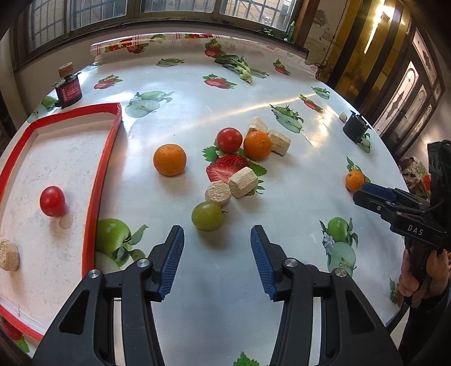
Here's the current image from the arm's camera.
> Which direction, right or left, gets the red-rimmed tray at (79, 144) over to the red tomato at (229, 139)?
right
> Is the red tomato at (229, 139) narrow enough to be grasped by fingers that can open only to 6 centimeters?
Yep.
